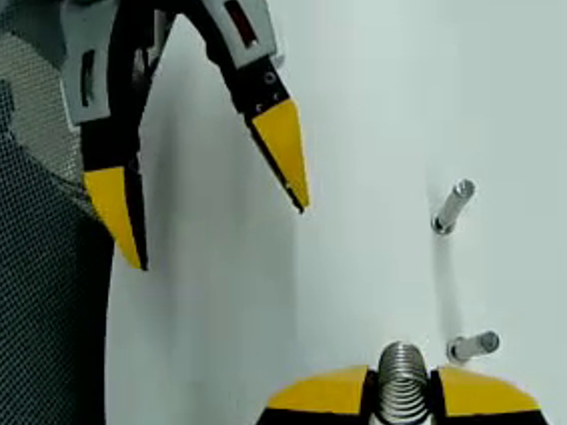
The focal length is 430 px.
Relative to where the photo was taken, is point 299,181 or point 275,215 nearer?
point 299,181

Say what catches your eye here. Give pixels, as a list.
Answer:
- held spring (401, 377)

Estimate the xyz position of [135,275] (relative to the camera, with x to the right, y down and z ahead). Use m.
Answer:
(-0.105, 0.044, 0.281)

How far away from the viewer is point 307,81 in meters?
0.325

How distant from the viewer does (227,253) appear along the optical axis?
27.8cm

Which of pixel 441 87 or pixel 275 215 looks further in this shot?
pixel 441 87

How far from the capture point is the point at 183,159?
31.0cm

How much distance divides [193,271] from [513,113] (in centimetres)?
26.8

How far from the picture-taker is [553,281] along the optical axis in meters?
0.239

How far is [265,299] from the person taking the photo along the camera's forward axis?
0.263m

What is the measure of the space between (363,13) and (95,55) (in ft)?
0.866

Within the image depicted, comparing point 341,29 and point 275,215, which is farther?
point 341,29

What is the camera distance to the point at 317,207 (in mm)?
283

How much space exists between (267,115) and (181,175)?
0.476ft

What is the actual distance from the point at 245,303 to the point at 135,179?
0.369ft

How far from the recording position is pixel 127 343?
263 millimetres

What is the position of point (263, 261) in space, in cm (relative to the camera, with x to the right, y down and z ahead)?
(-1.4, 3.1, 27.3)

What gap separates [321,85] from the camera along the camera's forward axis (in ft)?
1.055
